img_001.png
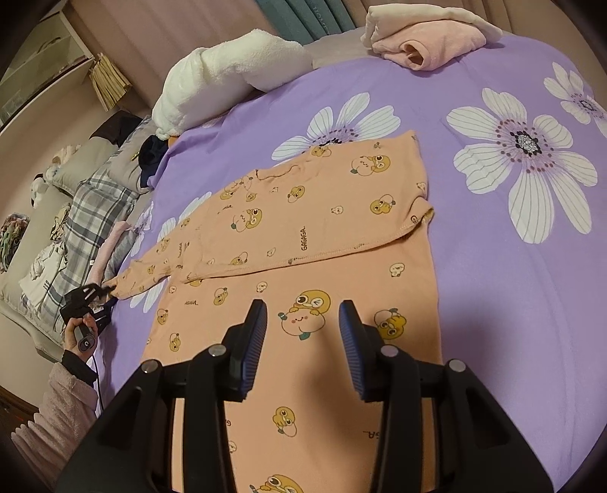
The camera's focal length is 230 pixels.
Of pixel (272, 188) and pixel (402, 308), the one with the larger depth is pixel (272, 188).
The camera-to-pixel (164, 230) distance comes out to 463 millimeters.
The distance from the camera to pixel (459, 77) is 242 millimeters.
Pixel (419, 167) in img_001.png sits 207 millimeters from the camera.
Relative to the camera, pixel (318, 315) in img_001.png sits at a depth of 180 millimeters.
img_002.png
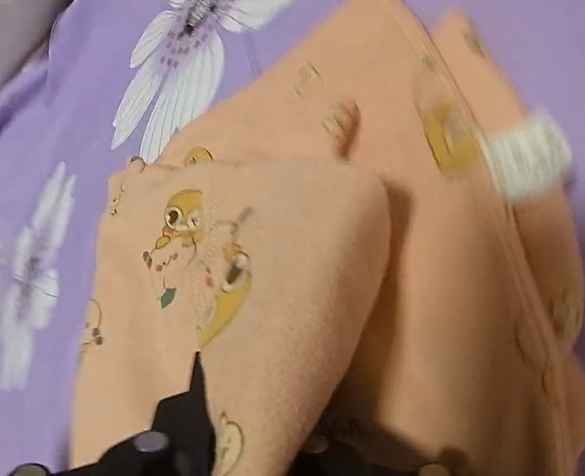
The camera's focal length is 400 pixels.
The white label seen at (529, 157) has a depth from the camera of 100 millimeters.
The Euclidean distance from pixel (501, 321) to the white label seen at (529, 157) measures 48 millimeters.
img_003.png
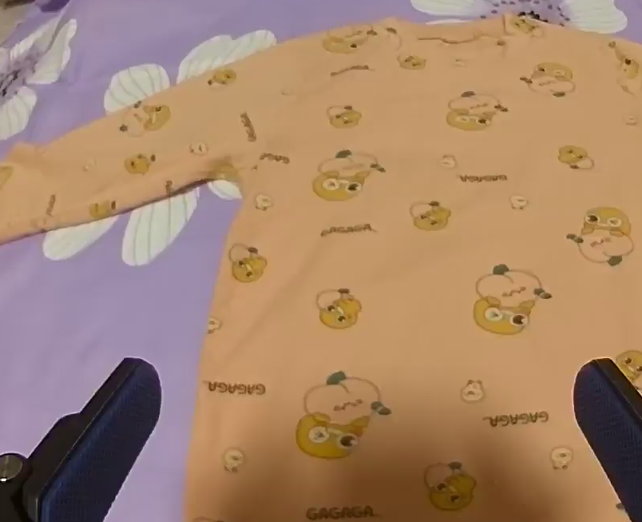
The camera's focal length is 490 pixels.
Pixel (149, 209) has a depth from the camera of 351 millimeters.
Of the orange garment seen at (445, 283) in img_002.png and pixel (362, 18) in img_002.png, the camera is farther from pixel (362, 18) in img_002.png.
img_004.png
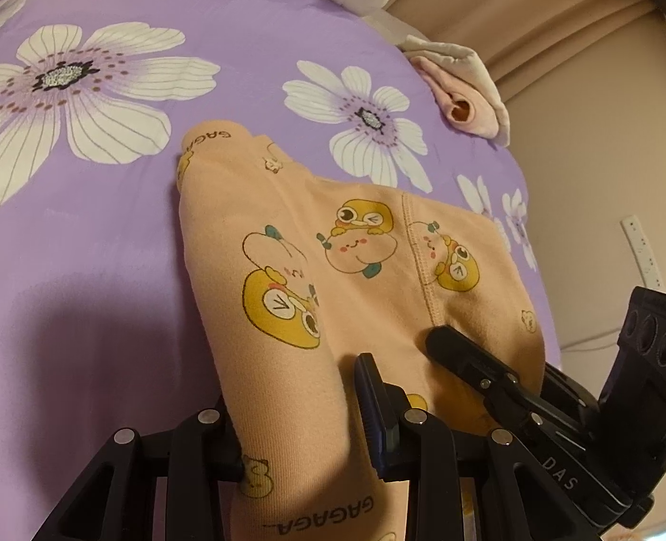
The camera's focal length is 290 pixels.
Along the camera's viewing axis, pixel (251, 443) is 68 millimeters out.
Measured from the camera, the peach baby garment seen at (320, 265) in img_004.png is 143 millimeters away.
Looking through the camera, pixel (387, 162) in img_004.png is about 313 millimeters away.
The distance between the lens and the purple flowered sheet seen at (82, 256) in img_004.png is 94 millimeters.
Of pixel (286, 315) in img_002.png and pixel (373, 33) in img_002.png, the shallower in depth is pixel (286, 315) in img_002.png.
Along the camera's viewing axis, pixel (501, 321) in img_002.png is 91 millimeters out.
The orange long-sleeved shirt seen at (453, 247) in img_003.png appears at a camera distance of 282 millimeters.
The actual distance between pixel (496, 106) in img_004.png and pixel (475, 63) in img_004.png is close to 131 millimeters.
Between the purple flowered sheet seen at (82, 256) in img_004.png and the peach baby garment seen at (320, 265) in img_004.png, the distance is 114 millimeters.
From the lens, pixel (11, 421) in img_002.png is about 342 millimeters away.
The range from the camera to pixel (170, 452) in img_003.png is 256 millimeters.
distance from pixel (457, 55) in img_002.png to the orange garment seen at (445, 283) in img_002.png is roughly 83 millimeters
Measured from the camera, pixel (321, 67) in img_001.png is 408 millimeters away.
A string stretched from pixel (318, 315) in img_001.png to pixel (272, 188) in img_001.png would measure 203 millimeters.
